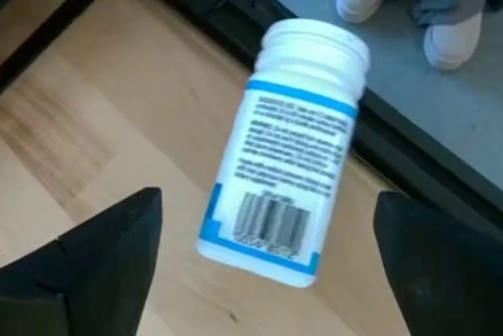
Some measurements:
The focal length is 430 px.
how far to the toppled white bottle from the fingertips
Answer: 33mm
